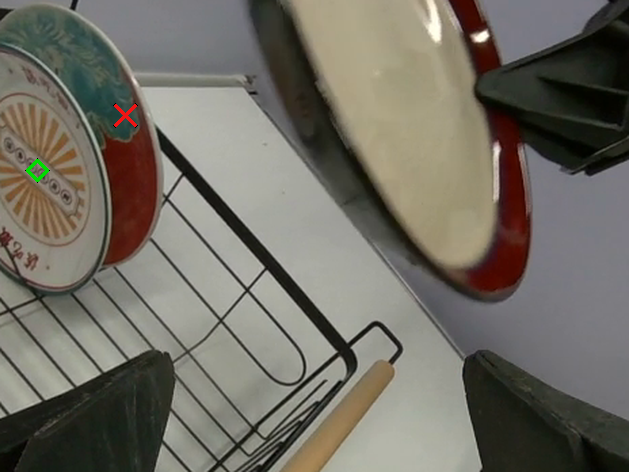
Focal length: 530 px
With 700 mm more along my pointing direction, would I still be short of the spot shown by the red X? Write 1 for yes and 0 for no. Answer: 0
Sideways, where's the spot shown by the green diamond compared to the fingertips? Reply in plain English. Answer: It comes to 239 mm left.
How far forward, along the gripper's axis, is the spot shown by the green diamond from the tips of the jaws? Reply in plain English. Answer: Something like 271 mm.
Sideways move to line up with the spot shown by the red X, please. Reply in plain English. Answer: About 157 mm left.
